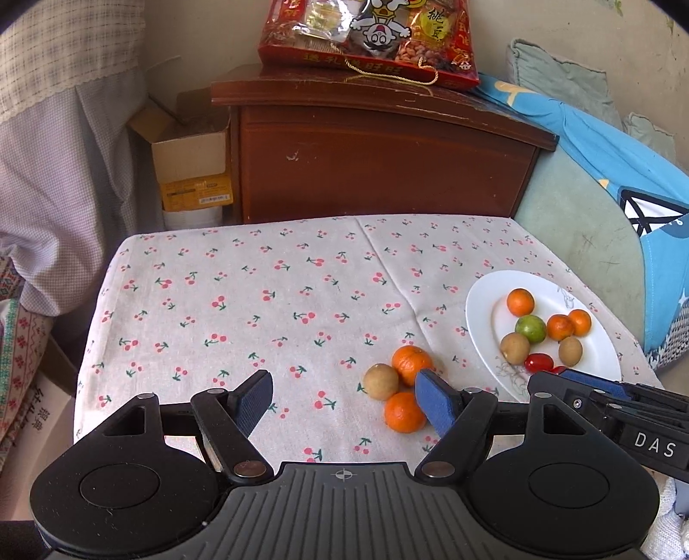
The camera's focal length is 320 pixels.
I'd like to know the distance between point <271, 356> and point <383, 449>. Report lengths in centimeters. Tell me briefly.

The direct distance between point <271, 356> and point <383, 449> works out to 11.0 cm.

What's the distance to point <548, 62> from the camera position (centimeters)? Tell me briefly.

From where the picture was taken, point <548, 62> is about 48.7 cm away.

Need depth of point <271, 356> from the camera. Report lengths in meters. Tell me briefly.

In camera coordinates, point <271, 356> has a depth of 0.241 m.

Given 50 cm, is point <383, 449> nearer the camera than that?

yes

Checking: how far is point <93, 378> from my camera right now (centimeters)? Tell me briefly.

From the lens, point <93, 378> is about 19.0 cm away.

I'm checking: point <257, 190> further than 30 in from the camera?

no

